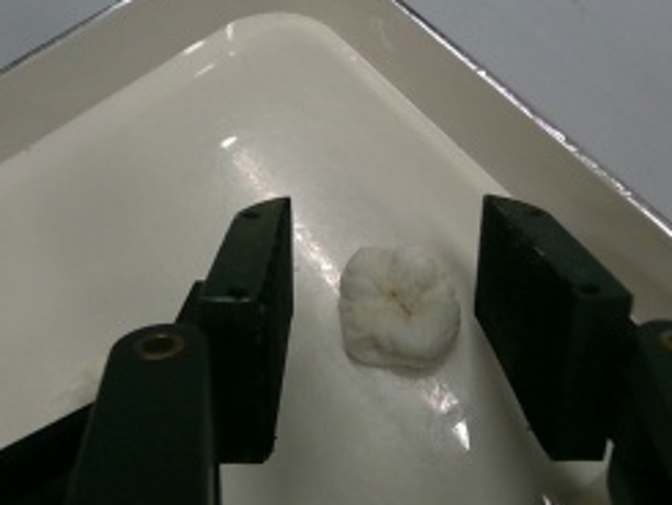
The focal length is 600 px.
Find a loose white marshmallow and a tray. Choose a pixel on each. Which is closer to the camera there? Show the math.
Loose white marshmallow: pixel (401, 303), depth ≈ 10.9 cm
Tray: pixel (97, 28), depth ≈ 14.4 cm
Comparison: 10.9 < 14.4
Closer to the camera: loose white marshmallow
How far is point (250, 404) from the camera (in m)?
0.073
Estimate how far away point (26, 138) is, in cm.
14.8
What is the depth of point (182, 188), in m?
0.139
